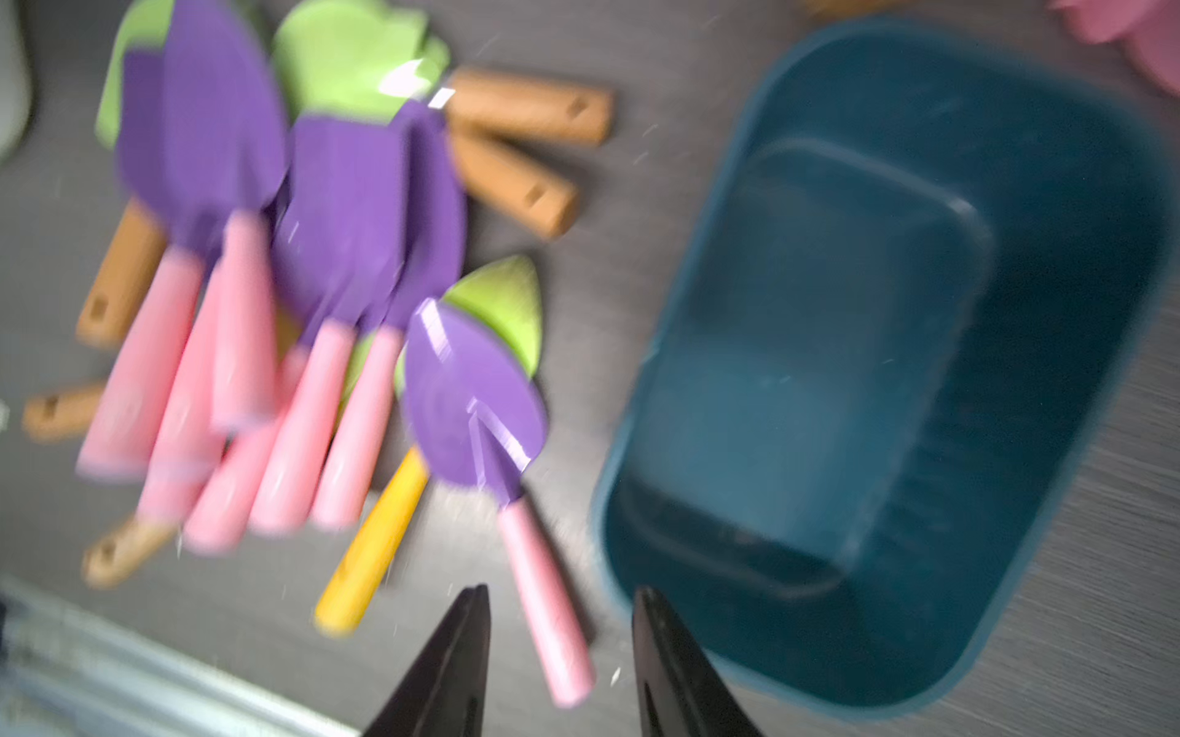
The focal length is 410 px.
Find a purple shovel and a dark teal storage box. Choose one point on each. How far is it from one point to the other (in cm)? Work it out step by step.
Purple shovel: pixel (473, 400), depth: about 22.7 cm
Dark teal storage box: pixel (919, 282), depth: about 21.1 cm
Offset across the image: about 23.9 cm
Depth offset = 22.7 - 21.1 = 1.6 cm
Straight-line distance = sqrt(offset across the image^2 + depth offset^2) = sqrt(23.9^2 + 1.6^2) = 24.0 cm
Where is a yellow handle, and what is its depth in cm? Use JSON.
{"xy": [366, 561], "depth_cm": 22.2}
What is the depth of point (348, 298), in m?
0.224
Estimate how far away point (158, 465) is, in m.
0.193
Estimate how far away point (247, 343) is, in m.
0.201
